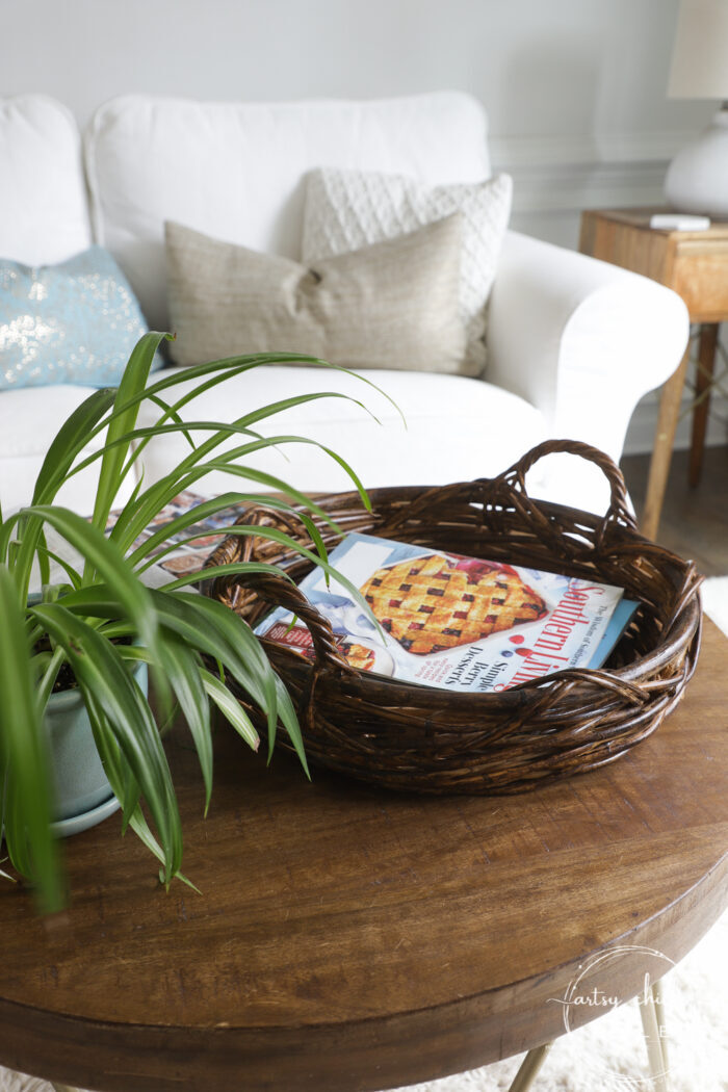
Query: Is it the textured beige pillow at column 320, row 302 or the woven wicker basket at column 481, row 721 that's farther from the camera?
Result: the textured beige pillow
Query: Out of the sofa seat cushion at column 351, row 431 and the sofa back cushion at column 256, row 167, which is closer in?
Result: the sofa seat cushion
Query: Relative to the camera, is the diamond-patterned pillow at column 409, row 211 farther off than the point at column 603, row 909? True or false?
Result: true
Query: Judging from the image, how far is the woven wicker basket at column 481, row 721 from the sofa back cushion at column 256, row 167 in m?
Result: 1.58 m
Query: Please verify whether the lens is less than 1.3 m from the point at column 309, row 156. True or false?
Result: false
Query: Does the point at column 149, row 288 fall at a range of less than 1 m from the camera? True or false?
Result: false
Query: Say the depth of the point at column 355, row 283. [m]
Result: 2.58 m
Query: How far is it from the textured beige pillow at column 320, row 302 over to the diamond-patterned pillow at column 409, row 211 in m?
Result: 0.27 m
